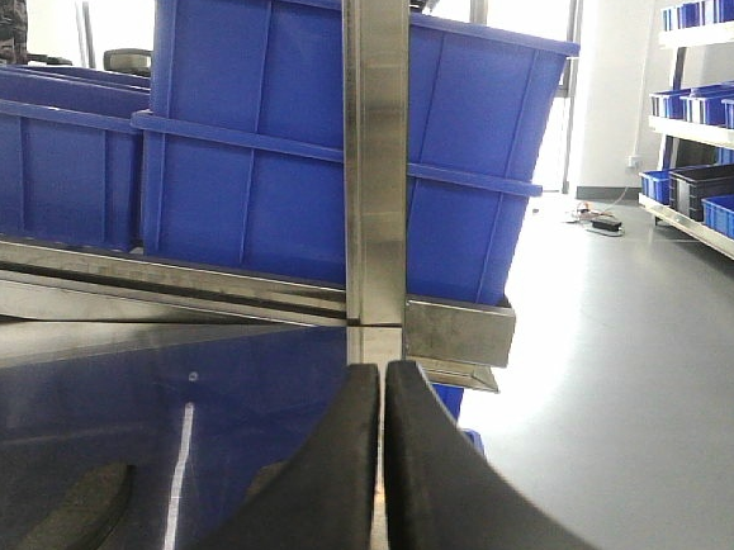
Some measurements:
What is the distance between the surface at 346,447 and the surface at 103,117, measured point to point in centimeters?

74.1

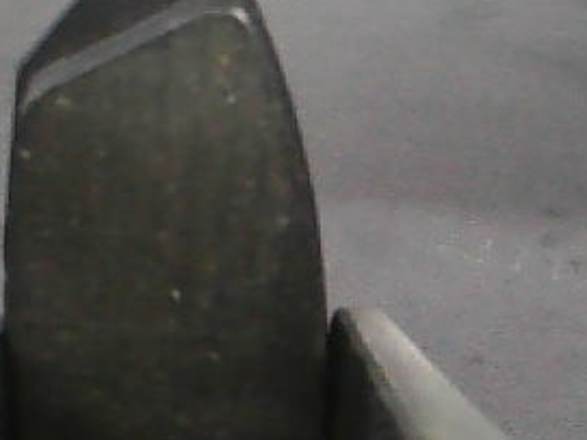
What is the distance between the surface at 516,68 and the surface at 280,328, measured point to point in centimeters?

73.4

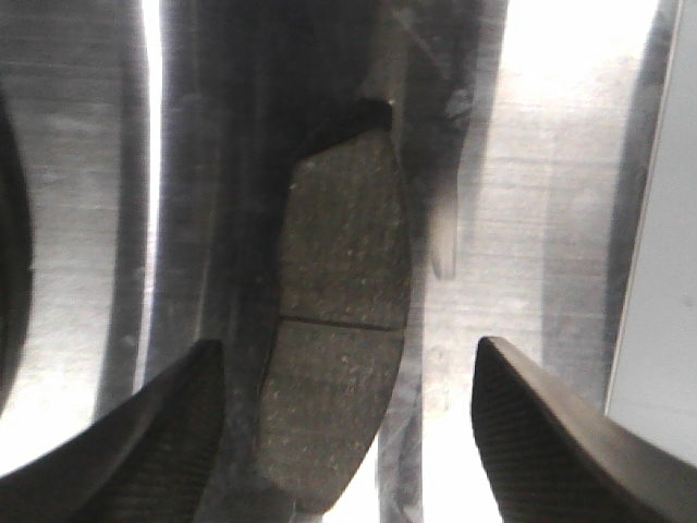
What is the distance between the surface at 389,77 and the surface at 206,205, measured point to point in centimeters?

5.8

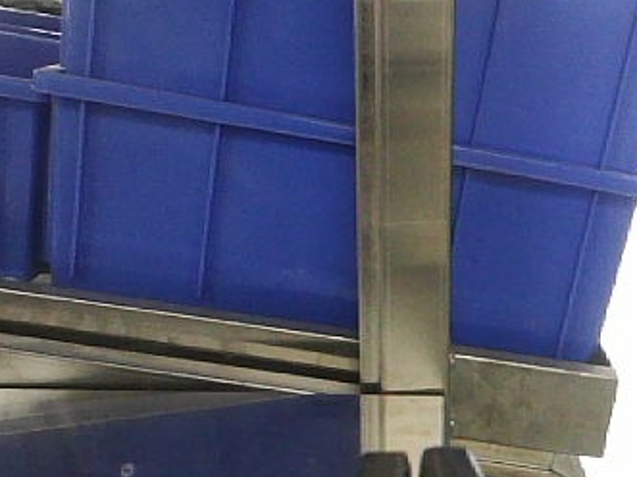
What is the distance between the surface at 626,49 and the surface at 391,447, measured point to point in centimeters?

33.2

